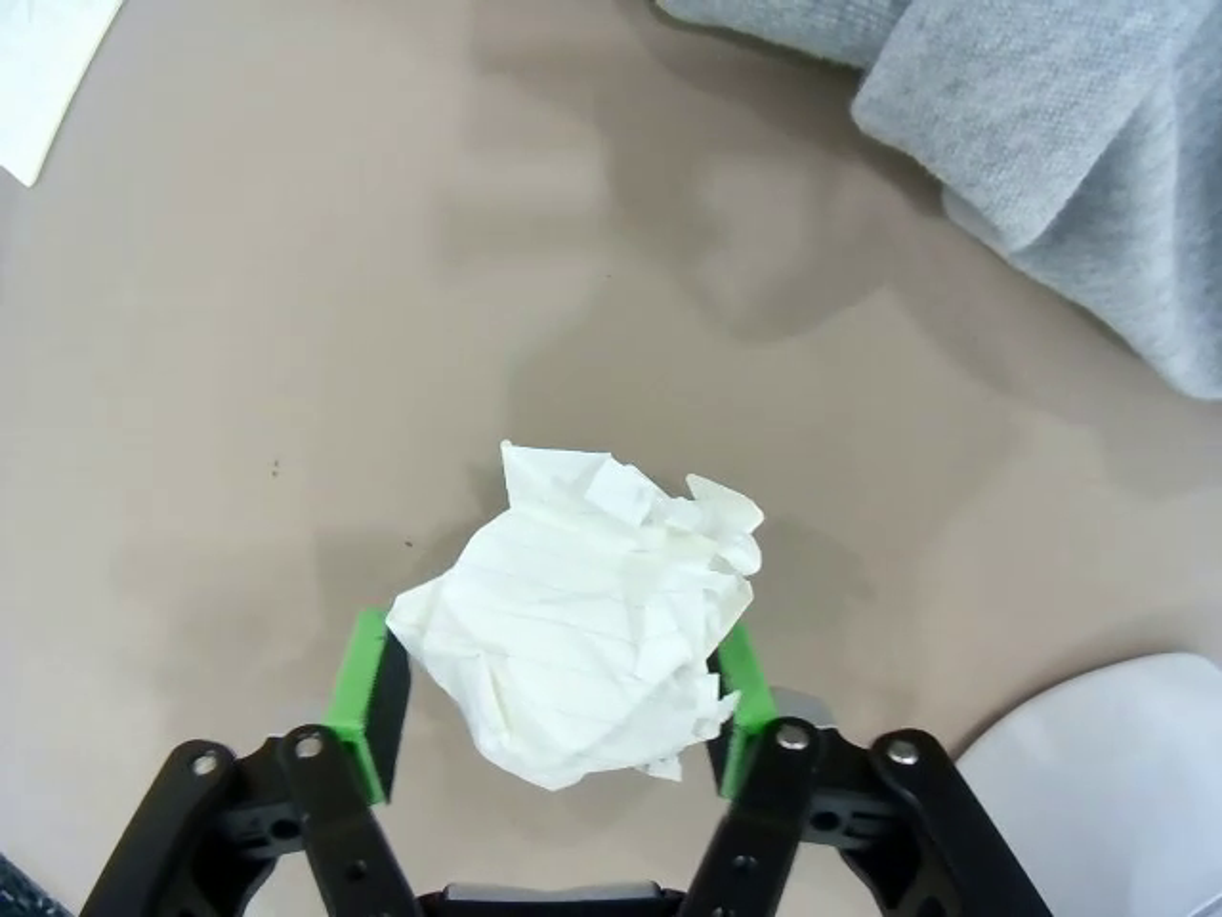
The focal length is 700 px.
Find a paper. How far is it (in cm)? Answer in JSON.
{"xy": [575, 621], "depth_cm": 11.5}
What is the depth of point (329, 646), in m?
0.172
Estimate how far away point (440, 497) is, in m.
0.156
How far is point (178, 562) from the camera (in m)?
0.165
